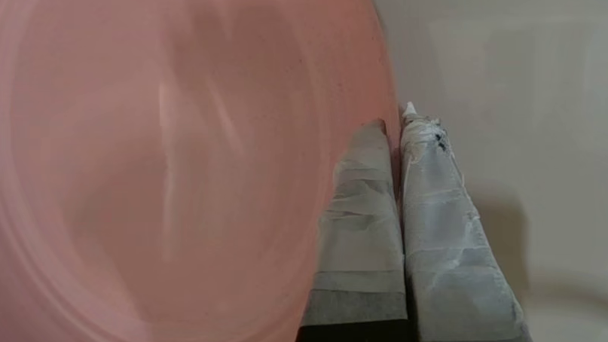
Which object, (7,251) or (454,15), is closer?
(454,15)

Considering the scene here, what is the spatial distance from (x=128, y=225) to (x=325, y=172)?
0.089 metres

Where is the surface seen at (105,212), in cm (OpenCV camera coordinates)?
(-7.9, 1.6, 20.5)

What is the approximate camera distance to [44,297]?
0.680 ft

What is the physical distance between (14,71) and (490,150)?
182 millimetres

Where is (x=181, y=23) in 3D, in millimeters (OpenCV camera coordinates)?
(-43, -53, 178)

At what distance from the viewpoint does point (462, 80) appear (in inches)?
5.58

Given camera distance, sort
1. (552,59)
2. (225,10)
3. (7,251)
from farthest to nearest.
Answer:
(7,251) → (225,10) → (552,59)

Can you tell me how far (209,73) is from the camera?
0.589ft

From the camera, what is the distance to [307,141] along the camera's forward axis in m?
0.166

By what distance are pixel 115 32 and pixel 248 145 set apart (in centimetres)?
6.7

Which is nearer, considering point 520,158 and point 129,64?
point 520,158

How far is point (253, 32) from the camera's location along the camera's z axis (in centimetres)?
16.6

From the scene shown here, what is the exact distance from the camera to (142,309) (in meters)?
0.203

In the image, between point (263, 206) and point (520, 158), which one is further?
point (263, 206)

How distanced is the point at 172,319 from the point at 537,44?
0.540ft

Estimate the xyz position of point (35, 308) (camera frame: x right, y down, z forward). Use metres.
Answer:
(-0.105, 0.054, 0.206)

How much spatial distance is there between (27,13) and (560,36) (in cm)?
18.8

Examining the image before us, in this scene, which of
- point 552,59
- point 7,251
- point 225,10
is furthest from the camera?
point 7,251

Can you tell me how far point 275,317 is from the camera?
17.8 cm

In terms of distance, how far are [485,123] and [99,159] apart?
0.149 meters

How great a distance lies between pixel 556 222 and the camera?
0.457 feet

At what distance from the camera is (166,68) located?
186 mm
